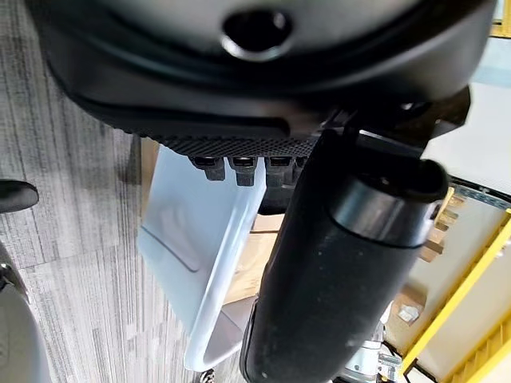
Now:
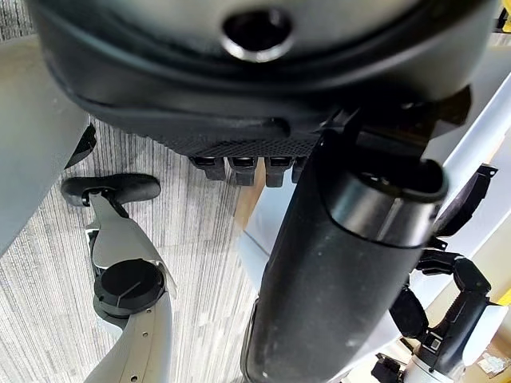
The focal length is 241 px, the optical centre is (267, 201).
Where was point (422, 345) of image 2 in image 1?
hidden
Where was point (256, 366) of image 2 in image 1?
on the gripper
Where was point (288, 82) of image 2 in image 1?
on the gripper
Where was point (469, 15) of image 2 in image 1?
on the gripper
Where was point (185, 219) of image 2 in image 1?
[80, 225]
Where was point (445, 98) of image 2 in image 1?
on the gripper
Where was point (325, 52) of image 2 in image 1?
on the gripper
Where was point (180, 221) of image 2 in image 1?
[74, 229]
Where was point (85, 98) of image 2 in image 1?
on the gripper
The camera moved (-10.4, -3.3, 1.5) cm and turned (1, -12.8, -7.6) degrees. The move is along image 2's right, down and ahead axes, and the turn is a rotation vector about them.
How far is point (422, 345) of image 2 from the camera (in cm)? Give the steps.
In image 1: hidden, so can't triangulate
Estimated depth: about 29.0 cm
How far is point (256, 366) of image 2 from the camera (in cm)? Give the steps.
In image 1: it moves with the camera, so can't triangulate
Estimated depth: about 9.8 cm
